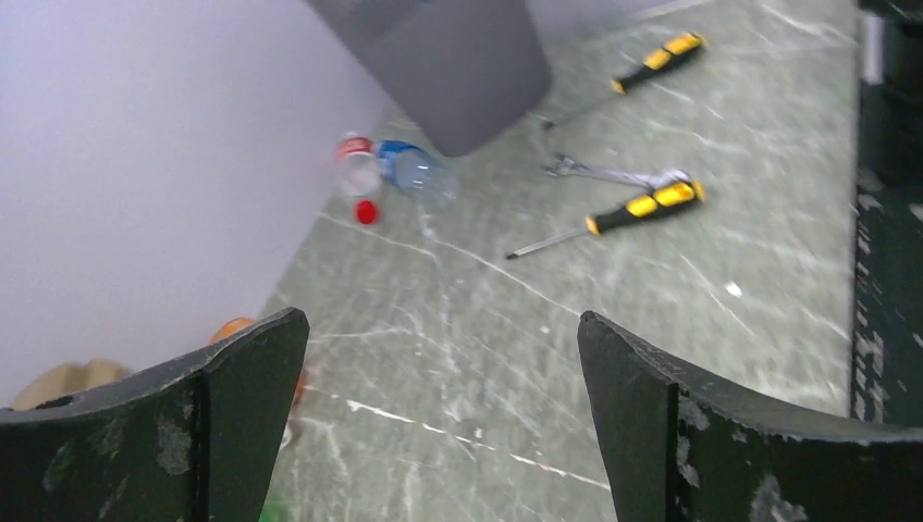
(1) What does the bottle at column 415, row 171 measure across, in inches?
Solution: 2.5 inches
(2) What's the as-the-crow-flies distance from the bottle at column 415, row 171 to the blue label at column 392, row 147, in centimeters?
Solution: 5.1 centimeters
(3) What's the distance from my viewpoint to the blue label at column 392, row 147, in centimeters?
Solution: 66.5 centimeters
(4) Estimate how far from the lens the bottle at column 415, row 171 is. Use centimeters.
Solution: 65.4 centimeters
